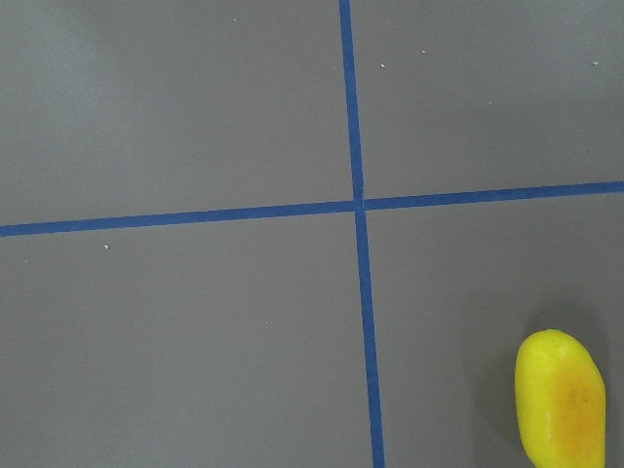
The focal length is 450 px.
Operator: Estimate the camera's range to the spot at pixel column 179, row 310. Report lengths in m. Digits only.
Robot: 0.40
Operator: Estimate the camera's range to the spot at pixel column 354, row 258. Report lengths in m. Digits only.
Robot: 0.40
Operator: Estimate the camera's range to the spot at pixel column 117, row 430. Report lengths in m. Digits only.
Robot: 0.39
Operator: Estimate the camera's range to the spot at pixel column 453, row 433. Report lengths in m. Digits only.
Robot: 0.38
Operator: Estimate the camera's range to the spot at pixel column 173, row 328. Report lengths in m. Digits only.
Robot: 0.40
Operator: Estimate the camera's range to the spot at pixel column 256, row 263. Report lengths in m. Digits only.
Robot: 0.40
